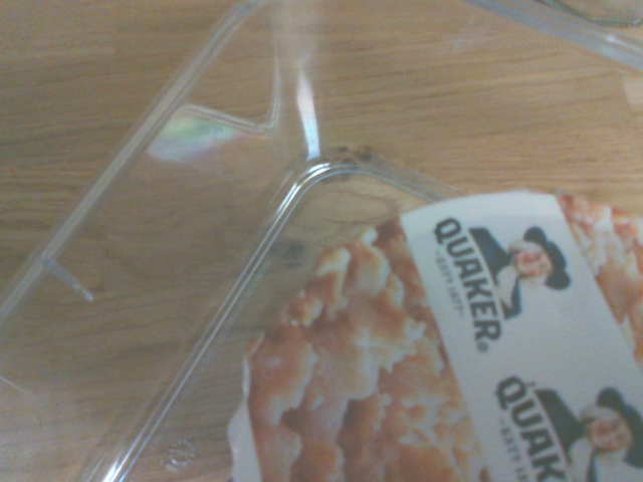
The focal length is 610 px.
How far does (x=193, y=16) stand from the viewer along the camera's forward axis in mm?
403

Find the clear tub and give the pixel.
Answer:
(291, 191)

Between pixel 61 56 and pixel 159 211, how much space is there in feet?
0.409

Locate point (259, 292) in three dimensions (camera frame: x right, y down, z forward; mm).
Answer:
(-35, 29, 349)

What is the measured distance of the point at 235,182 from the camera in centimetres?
37.2

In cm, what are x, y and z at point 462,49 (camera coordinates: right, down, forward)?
(9.3, -12.7, 40.2)

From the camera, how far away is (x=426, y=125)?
0.385 metres

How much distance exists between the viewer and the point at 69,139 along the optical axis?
0.372 metres

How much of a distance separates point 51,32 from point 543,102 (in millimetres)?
319

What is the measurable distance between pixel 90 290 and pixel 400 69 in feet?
0.771

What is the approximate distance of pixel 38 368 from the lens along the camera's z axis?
1.095ft

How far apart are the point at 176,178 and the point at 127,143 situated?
0.121 feet

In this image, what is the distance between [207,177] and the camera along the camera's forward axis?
37.2 cm

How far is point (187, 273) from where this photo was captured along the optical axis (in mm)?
352

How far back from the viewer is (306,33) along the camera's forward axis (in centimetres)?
40.2
